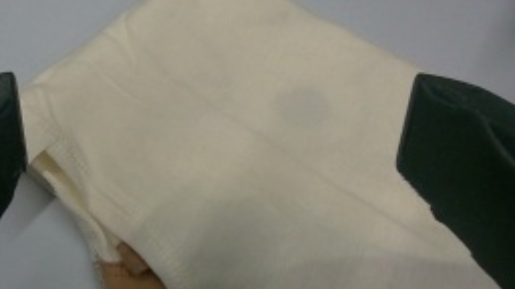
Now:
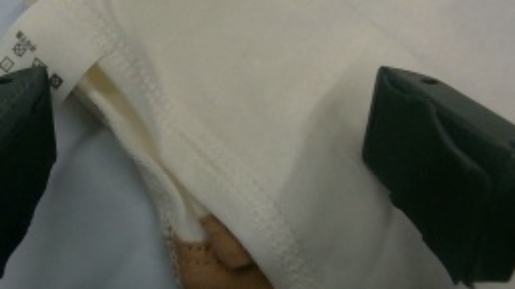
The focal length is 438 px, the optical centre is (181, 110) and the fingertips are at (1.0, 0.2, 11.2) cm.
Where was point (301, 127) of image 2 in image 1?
[180, 182]
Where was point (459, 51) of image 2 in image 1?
[282, 127]
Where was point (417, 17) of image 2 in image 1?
[255, 108]
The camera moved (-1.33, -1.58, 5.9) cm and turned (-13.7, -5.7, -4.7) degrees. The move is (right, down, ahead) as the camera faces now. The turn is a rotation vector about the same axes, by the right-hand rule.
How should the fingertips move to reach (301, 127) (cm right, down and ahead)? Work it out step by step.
Same point in image 1: (180, 182)
Lens distortion: small
Corrected for the turn = (180, 182) rotated by (13.7, 5.7, 4.7) degrees = (222, 78)
Shift in x = 222 - 301 = -79 px
Pixels from centre = 222 - 181 = 41 px
Depth = (focal length · move right - pixels from centre · move ahead) / shift = (438 · (-1.33) - 41 · 5.9) / (-79) = (-582.54 - 241.9) / (-79) = -824.44 / (-79) = 10.4 cm
Right of the camera = (x - centre x) · depth / focal length = (301 - 181) · 10.4 / 438 = 2.8 cm
Down from the camera = (y - centre y) · depth / focal length = (127 - 110) · 10.4 / 438 = 0.4 cm
From the fingertips = (right, down, depth) - fingertips = (2.8, 0.4, 10.4) - (1.0, 0.2, 11.2) = (1.8, 0.2, -0.8) cm
Would closing now pinch that exact spot? yes
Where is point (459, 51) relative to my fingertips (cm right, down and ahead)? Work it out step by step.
Same point in image 1: (282, 127)
Lens distortion: small
Corrected for the turn = (282, 127) rotated by (13.7, 5.7, 4.7) degrees = (334, 31)
Shift in x = 334 - 459 = -125 px
Pixels from centre = 334 - 181 = 153 px
Depth = (focal length · move right - pixels from centre · move ahead) / shift = (438 · (-1.33) - 153 · 5.9) / (-125) = (-582.54 - 902.7) / (-125) = -1485.24 / (-125) = 11.9 cm
Right of the camera = (x - centre x) · depth / focal length = (459 - 181) · 11.9 / 438 = 7.6 cm
Down from the camera = (y - centre y) · depth / focal length = (51 - 110) · 11.9 / 438 = -1.6 cm
From the fingertips = (right, down, depth) - fingertips = (7.6, -1.6, 11.9) - (1.0, 0.2, 11.2) = (6.6, -1.8, 0.7) cm
Would closing now pinch that exact spot? no
